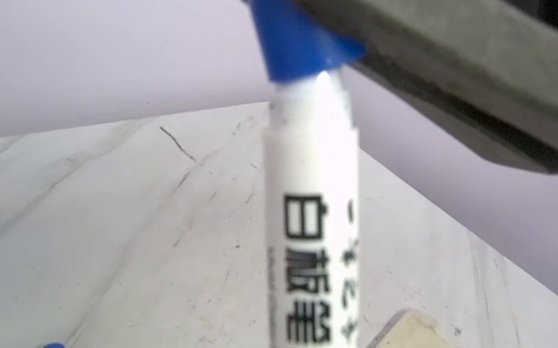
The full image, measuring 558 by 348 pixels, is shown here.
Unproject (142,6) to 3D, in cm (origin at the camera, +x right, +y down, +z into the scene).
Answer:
(-14.6, -17.2, 49.5)

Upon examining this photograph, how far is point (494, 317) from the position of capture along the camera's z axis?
0.462 metres

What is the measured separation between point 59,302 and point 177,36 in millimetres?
325

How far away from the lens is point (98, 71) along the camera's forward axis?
1.637ft

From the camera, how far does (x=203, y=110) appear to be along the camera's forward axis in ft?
2.105

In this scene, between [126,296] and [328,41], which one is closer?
[328,41]

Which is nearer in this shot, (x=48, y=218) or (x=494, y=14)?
(x=494, y=14)

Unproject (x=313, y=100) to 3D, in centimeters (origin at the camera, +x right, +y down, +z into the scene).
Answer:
(0.5, -0.9, 5.6)

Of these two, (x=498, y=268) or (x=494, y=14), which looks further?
(x=498, y=268)

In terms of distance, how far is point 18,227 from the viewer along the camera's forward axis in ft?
1.203

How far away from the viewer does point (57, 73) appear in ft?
1.542

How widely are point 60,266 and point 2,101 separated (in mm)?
190

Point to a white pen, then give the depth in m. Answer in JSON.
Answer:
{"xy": [309, 241], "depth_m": 0.057}

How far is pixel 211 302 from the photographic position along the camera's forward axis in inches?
14.48

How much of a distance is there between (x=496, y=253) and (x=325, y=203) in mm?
585

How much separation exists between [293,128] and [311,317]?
2.3cm

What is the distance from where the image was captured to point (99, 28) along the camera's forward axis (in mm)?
475

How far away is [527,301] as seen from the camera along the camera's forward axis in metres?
0.504
